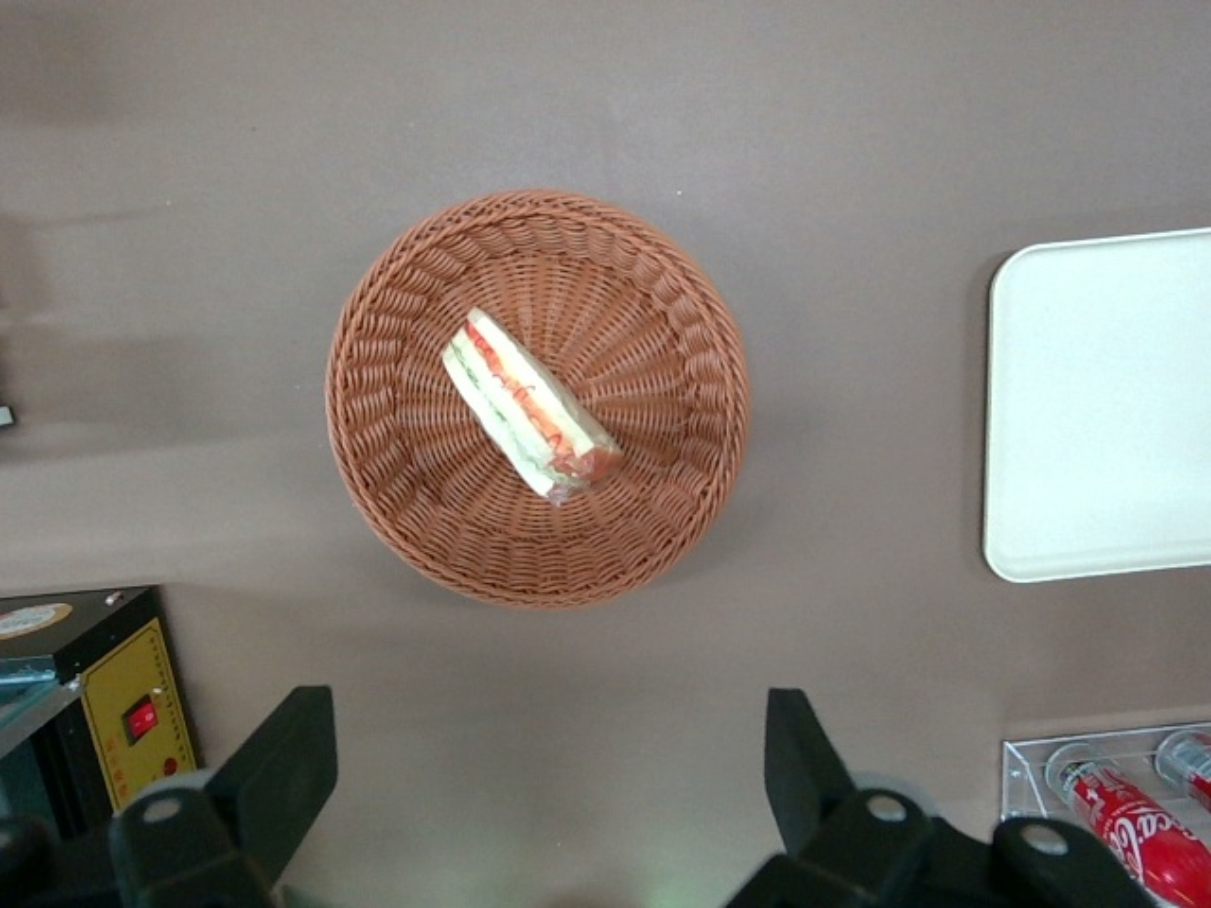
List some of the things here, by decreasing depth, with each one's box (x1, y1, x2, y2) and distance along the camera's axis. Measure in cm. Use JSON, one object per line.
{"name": "white tray", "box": [984, 229, 1211, 583], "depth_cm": 57.5}
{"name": "brown wicker basket", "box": [327, 191, 749, 609], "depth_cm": 53.0}
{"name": "red soda bottle", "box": [1044, 743, 1211, 908], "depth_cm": 52.8}
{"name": "black and yellow machine", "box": [0, 586, 199, 840], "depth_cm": 50.7}
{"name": "wrapped sandwich", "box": [443, 308, 623, 505], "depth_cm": 44.8}

